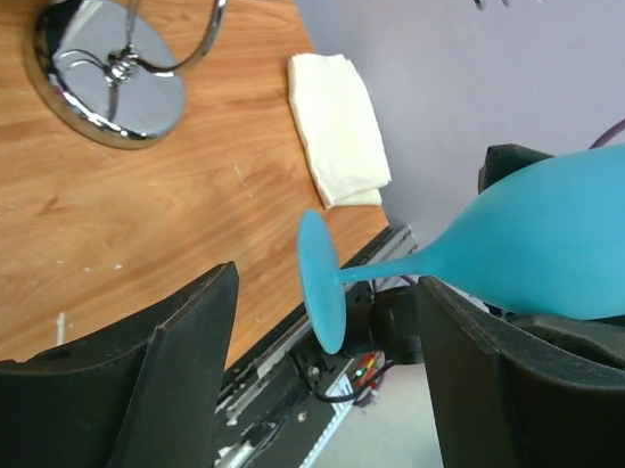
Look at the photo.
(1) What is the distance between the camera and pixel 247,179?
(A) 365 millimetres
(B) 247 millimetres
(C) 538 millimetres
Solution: C
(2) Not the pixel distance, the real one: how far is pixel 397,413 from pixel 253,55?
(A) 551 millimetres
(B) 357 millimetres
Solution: A
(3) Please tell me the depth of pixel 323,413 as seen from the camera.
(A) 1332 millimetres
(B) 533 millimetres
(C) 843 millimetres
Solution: B
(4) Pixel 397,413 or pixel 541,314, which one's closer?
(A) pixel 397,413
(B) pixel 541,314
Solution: B
